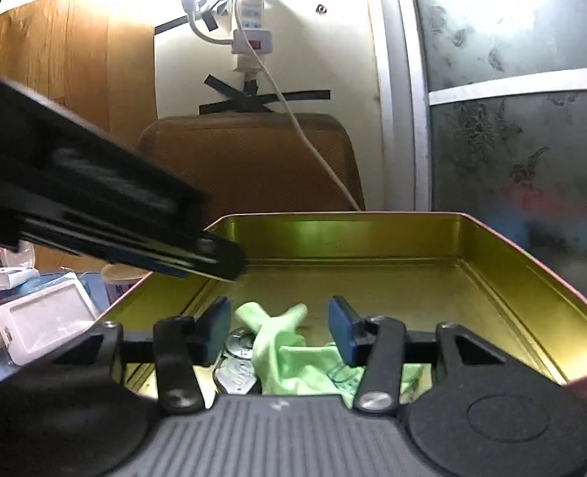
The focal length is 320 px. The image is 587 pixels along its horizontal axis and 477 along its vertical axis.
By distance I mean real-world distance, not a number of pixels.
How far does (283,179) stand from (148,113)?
25.7 cm

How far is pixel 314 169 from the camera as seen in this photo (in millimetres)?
511

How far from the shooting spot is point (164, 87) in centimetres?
48.7

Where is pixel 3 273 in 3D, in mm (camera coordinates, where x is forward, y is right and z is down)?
(247, -309, 42)

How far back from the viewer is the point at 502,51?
0.315m

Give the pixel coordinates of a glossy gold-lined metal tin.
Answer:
(507,278)

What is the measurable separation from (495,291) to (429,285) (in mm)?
77

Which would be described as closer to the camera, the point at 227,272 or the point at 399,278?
the point at 227,272

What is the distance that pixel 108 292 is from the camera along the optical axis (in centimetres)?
28.0

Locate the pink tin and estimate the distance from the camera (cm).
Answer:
[551, 278], 18.5 cm

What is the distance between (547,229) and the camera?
310mm

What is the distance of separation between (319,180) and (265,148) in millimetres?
101

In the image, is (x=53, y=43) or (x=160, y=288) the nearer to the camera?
(x=160, y=288)

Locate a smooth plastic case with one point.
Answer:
[44,326]

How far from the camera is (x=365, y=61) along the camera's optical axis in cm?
55.4

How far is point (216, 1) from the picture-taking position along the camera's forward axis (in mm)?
455

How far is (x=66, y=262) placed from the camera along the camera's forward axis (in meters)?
0.490

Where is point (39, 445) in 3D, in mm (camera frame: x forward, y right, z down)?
(34, -42, 36)

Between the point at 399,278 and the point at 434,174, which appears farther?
the point at 434,174

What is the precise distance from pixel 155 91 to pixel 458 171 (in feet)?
1.702
